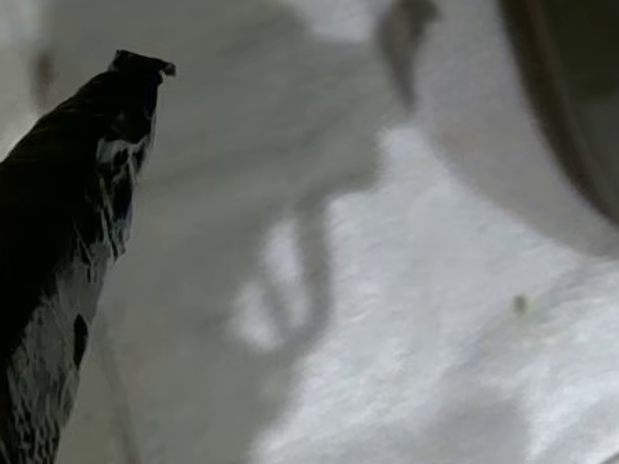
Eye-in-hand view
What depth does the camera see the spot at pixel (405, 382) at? 39.3 cm.
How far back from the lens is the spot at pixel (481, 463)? 40.1 cm.
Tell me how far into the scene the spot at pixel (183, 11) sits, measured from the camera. 37.0 cm.
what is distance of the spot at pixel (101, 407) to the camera 35.8 cm.
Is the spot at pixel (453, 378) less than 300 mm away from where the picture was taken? No.
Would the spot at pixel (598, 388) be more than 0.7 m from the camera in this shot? No.
